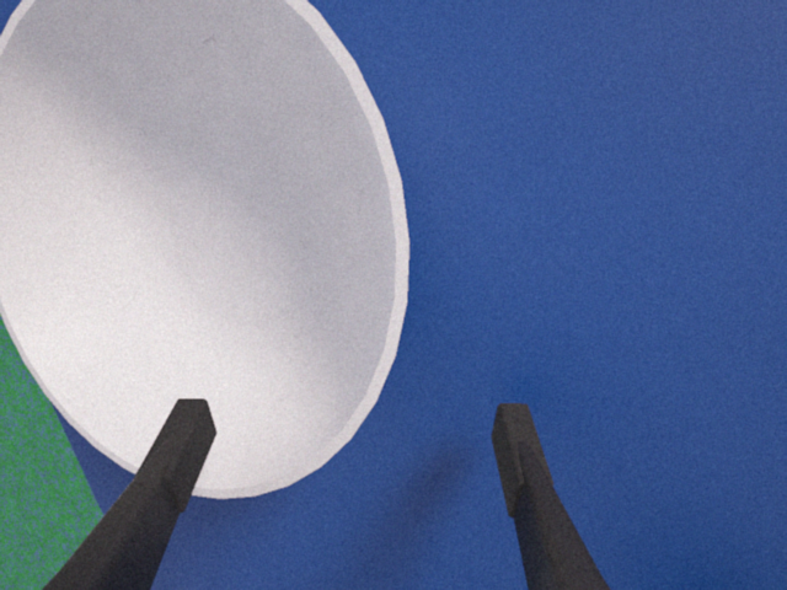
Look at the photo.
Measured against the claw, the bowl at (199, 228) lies left.
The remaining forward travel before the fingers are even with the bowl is 64 mm.
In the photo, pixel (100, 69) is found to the left of the gripper.
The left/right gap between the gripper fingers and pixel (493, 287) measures 42 mm right.
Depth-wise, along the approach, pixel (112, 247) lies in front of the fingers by 64 mm.
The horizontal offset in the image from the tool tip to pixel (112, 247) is 96 mm left.
